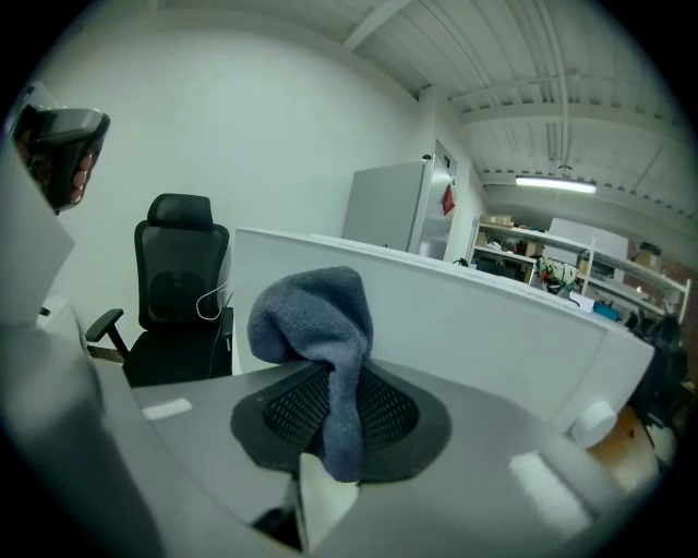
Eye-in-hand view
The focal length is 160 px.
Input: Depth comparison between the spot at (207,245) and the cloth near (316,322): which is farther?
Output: The spot at (207,245).
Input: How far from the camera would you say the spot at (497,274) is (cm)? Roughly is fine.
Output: 200 cm.
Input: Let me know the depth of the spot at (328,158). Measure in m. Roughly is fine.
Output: 0.98 m.
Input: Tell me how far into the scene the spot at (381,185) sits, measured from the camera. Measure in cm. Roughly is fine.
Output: 85 cm.
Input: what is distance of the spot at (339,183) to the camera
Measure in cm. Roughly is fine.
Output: 108 cm.
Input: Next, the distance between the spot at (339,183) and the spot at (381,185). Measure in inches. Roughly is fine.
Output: 14 in.
